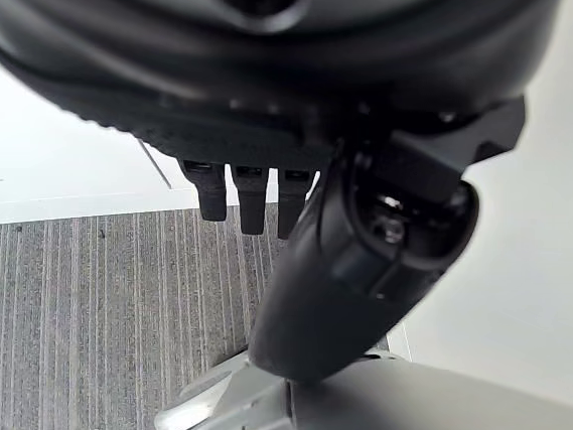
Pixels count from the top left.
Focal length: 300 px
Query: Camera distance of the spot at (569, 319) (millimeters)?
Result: 234
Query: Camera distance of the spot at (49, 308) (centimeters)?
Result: 51.8
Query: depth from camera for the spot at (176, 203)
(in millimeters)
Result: 595
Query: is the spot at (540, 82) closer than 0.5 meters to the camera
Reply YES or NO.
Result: YES.
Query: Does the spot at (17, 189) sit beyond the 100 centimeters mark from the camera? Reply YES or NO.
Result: NO.
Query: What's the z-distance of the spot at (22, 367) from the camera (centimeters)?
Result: 48.7
